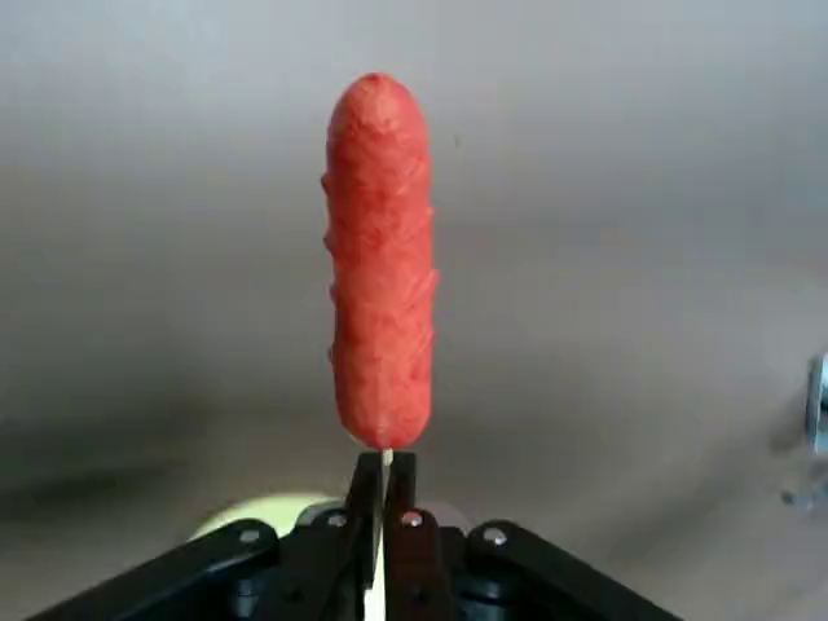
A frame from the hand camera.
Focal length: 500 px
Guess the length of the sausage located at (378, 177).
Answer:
9.5 cm
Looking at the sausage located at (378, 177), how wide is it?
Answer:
2.6 cm
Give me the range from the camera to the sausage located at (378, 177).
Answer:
12.0 cm
